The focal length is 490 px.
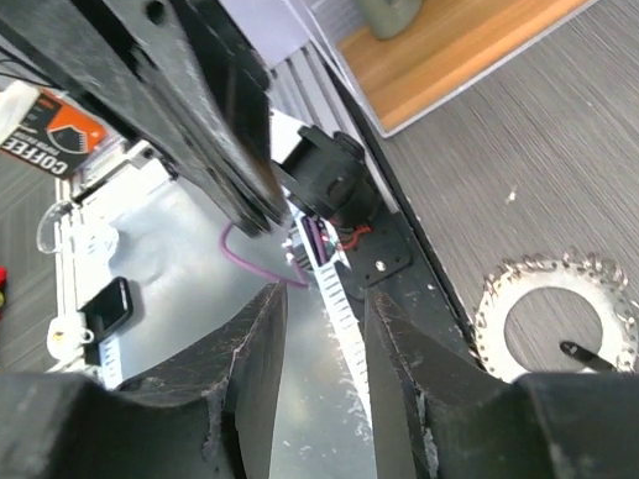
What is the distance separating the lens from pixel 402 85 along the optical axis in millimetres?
612

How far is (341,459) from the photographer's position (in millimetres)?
498

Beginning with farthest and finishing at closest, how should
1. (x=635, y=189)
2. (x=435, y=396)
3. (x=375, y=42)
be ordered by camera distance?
(x=375, y=42), (x=635, y=189), (x=435, y=396)

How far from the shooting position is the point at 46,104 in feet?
2.768

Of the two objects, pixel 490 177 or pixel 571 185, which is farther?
pixel 490 177

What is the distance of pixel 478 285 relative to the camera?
491 mm

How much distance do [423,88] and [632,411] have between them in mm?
608

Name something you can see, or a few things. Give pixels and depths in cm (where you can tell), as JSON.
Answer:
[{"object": "keyring", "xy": [497, 331]}, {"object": "dark-headed key", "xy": [586, 354], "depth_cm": 42.0}]

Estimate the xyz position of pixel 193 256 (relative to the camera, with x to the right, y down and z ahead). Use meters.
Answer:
(-0.182, 0.024, 0.706)

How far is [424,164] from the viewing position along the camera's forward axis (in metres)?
0.572

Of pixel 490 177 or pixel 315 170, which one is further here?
pixel 490 177

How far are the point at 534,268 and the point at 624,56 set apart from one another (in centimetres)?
24.8

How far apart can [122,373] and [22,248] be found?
7.043 ft

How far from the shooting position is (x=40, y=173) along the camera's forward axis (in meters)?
2.635

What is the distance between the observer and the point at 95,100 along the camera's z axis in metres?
0.202

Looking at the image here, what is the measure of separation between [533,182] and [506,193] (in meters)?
0.029

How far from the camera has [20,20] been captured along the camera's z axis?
0.161 m

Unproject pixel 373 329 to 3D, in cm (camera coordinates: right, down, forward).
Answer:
(1.3, 2.2, 11.8)
